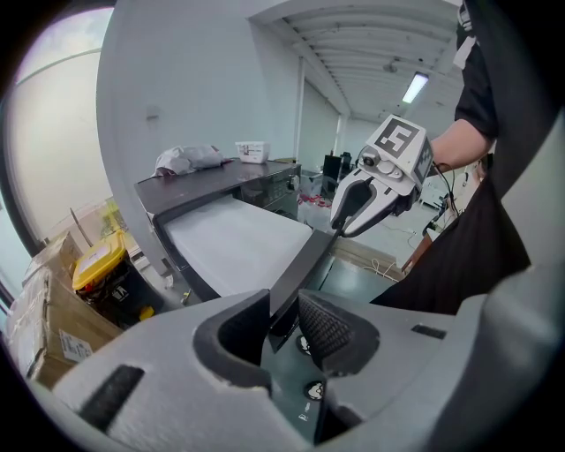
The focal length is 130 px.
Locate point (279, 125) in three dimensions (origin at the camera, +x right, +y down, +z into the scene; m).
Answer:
(-0.023, -1.366, 1.593)

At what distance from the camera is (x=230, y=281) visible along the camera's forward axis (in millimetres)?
139

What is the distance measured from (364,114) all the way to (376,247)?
16.643ft

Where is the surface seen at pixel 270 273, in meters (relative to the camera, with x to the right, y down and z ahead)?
(-0.012, 0.056, 0.147)

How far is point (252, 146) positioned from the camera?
1.740ft

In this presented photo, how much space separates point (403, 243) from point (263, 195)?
2594 mm

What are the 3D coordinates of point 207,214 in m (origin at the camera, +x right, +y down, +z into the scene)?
(-0.144, -0.020, 0.238)

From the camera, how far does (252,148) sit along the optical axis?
53.3cm

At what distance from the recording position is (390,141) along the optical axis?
0.141 metres

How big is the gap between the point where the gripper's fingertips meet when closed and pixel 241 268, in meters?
0.066

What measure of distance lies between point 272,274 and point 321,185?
2.303m

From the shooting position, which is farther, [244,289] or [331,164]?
[331,164]

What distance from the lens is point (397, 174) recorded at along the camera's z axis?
149 millimetres

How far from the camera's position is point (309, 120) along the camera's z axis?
2.285 meters

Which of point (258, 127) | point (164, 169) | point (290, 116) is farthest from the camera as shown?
point (290, 116)

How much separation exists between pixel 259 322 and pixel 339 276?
4.122ft

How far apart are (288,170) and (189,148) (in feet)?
1.314

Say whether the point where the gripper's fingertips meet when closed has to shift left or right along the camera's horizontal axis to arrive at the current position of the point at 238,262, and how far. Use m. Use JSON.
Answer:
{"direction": "left", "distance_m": 0.059}

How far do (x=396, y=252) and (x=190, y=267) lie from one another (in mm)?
2334

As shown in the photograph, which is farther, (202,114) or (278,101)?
(278,101)

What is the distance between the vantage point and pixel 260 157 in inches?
21.51

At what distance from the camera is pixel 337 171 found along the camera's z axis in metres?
2.840

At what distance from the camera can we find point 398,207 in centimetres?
18.2

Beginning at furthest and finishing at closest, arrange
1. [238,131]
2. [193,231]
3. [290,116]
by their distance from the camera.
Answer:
[290,116], [238,131], [193,231]

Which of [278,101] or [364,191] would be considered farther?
[278,101]

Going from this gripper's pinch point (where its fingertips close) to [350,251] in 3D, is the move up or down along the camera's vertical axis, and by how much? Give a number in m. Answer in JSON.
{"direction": "down", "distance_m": 0.265}

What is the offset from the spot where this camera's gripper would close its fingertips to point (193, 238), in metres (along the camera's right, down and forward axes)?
(-0.138, -0.032, 0.067)
